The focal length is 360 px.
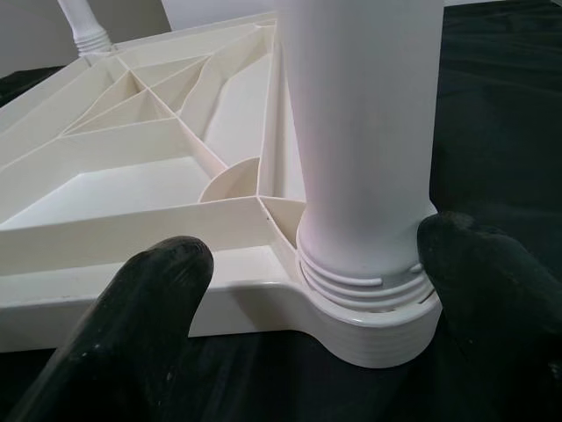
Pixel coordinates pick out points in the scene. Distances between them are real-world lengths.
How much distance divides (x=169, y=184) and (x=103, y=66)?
26.3 centimetres

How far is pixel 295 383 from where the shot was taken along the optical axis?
124mm

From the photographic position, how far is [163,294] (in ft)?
0.23

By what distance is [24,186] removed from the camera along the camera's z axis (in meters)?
0.22

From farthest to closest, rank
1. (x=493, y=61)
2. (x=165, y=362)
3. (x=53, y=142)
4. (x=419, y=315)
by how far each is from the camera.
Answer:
1. (x=493, y=61)
2. (x=53, y=142)
3. (x=419, y=315)
4. (x=165, y=362)

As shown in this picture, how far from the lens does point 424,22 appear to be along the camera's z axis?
0.07 meters

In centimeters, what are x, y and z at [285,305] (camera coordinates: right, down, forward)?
(0.2, 3.5, 12.8)

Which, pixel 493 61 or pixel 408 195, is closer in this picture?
pixel 408 195

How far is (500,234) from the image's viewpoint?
0.08 m

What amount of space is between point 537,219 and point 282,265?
0.12 m

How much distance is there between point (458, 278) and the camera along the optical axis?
7.7cm

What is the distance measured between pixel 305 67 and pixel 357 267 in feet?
0.18

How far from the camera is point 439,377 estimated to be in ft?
0.38

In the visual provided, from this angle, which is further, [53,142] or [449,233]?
[53,142]

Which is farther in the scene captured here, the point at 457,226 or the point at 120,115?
the point at 120,115

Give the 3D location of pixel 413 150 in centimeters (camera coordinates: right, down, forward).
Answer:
(3.1, -1.3, 8.2)

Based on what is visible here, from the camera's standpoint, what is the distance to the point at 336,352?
0.13 m

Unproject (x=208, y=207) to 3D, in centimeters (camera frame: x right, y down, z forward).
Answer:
(-2.9, 0.0, 14.2)

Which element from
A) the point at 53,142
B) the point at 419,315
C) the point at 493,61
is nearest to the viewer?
the point at 419,315

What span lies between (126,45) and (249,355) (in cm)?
43.0

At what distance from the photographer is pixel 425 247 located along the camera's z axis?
9.1 centimetres

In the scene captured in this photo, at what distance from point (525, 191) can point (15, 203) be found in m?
0.29

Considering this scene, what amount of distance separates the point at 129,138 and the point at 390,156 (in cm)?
19.9
